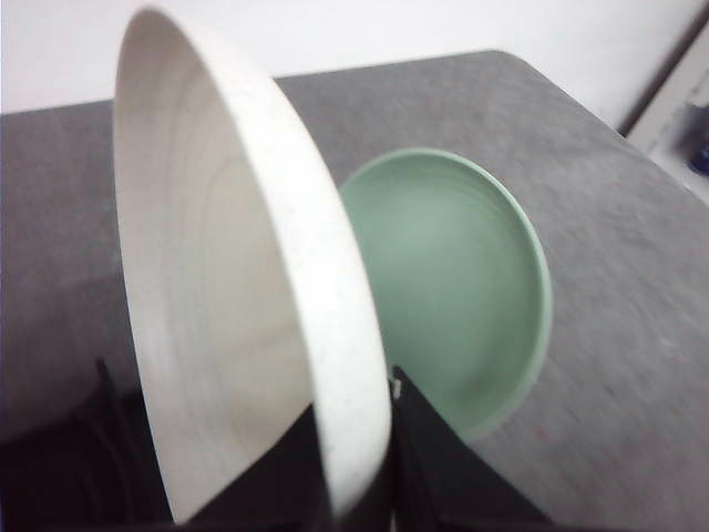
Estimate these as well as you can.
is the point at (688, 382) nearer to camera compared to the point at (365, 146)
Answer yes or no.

yes

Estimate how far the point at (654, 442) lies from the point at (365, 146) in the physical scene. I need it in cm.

42.4 centimeters

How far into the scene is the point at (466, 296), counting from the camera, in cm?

34.2 centimeters

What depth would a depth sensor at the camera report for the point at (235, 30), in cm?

58.4 centimeters

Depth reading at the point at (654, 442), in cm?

43.5 centimeters

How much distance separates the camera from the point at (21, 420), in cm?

33.5 centimeters

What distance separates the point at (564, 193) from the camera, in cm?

63.9 centimeters

